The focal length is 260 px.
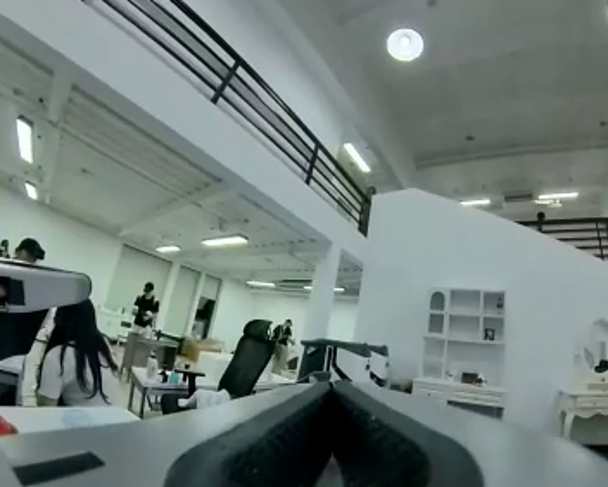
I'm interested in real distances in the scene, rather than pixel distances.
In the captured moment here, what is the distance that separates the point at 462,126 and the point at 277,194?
4.852m

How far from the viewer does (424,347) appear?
296.1 centimetres

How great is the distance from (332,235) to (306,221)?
0.571 meters

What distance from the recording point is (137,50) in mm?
1655

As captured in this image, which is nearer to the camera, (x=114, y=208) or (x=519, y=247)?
(x=519, y=247)

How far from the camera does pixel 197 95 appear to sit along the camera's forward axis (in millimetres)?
2087

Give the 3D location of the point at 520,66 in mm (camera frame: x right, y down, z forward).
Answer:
(3802, -3299, 3259)

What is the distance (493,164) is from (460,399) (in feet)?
19.494

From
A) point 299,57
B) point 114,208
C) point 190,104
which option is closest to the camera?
point 190,104

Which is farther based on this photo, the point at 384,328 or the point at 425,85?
the point at 425,85

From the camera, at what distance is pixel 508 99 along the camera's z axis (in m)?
3.938

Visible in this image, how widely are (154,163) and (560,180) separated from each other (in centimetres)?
893.0

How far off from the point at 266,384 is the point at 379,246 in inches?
105.91

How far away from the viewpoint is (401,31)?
115.57 inches

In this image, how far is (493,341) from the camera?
2.522 metres

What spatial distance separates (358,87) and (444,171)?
11.631 ft

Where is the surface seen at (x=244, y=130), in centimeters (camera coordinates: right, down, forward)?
(-60.4, -112.1, 248.9)

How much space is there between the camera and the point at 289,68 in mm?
3609

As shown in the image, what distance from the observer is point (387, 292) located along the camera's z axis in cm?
369.3

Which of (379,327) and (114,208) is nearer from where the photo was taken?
(379,327)

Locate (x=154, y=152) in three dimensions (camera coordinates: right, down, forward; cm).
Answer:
(-171.8, -103.5, 275.2)

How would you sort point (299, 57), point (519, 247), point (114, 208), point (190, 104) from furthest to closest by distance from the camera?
point (114, 208)
point (299, 57)
point (519, 247)
point (190, 104)

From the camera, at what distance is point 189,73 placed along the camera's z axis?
2278 mm
